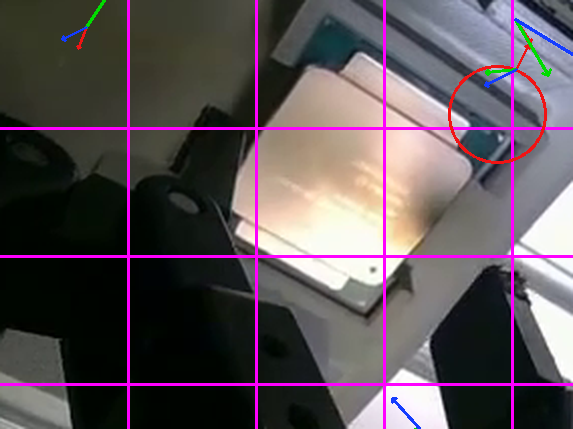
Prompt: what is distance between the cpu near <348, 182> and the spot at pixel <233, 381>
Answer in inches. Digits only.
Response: 3.6

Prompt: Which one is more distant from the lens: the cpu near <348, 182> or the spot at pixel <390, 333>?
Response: spot at pixel <390, 333>

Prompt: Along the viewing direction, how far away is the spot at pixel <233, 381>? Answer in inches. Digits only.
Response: 3.1

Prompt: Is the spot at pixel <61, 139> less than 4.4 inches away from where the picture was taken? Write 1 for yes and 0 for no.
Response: 0

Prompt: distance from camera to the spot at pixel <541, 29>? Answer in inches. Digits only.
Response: 5.5

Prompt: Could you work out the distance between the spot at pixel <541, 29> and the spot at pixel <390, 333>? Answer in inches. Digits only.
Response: 3.5

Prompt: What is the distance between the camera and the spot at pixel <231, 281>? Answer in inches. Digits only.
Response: 4.0

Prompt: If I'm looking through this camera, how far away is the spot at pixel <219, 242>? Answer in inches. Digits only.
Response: 4.3

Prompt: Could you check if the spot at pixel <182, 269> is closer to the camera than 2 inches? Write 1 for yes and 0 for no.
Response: 0

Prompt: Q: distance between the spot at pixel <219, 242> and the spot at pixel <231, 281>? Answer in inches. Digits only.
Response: 0.4

